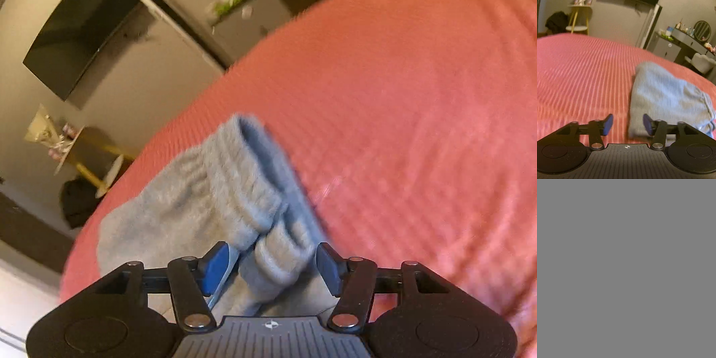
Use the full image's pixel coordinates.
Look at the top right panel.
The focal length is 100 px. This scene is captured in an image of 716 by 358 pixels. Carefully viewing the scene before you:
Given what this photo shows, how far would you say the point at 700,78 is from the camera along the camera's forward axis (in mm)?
660

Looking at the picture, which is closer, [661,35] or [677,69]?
[677,69]

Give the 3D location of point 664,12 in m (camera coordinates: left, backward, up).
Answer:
(-0.629, -1.289, 1.308)

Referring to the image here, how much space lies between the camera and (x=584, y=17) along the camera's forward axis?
142.5 centimetres

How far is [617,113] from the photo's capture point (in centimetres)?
25.8

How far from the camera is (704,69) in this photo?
1279 millimetres

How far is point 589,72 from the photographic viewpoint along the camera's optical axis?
13.10 inches

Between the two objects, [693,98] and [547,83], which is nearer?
[547,83]

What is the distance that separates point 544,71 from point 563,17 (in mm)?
1808

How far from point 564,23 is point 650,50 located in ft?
5.288

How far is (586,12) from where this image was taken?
1.347 meters

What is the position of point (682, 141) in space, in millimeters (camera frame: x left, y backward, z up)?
(-39, -58, -37)

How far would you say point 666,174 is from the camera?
0.117 ft

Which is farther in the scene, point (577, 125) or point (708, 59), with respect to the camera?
point (708, 59)

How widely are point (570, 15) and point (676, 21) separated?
6.273ft

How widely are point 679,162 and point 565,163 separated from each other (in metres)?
0.065

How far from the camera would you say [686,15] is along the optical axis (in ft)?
4.047
